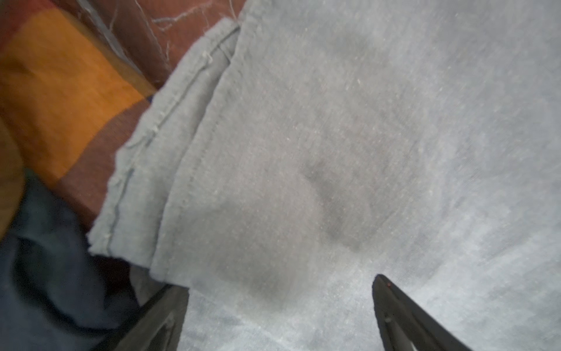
Which has more distance from the camera: the point at (x=208, y=208) or the point at (x=85, y=57)? Return JSON.
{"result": "point at (x=208, y=208)"}
Q: distance between the point at (x=180, y=81) and the point at (x=425, y=198) (cm)? Return JSON.
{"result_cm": 13.2}
What depth does the camera see the point at (x=80, y=239) at (cm)? Return JSON.
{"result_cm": 7.1}
Between the point at (x=462, y=266) and the point at (x=180, y=81), what's closest to the camera? Return JSON.
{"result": "point at (x=180, y=81)"}
How much is the distance from the point at (x=80, y=239) to the point at (x=208, y=208) (cm)? Return JSON.
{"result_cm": 4.5}
